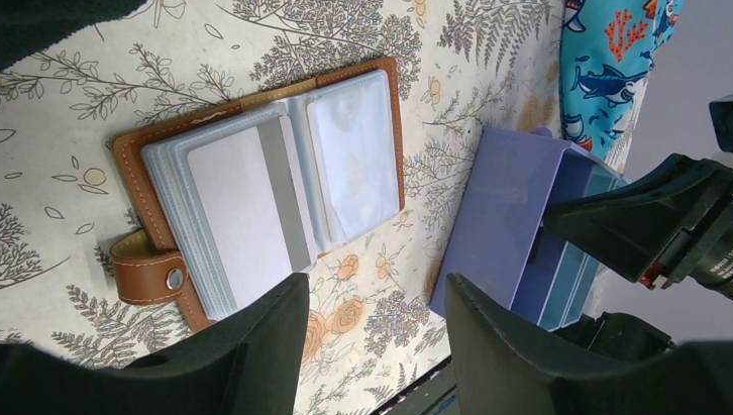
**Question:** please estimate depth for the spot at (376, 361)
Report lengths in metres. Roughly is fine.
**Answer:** ~0.35 metres

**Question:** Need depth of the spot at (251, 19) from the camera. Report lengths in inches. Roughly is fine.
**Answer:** ~8 inches

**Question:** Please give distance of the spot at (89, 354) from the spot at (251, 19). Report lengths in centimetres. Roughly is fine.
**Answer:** ~16 centimetres

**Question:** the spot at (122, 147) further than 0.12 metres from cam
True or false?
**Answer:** true

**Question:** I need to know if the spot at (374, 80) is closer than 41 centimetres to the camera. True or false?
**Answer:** true

